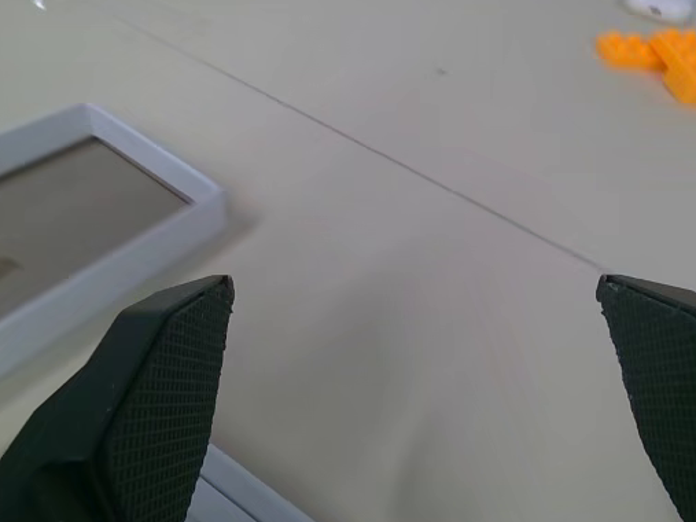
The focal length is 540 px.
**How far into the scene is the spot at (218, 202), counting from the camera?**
8 inches.

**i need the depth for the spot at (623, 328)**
4 inches.

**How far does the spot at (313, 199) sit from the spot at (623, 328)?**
6 inches.

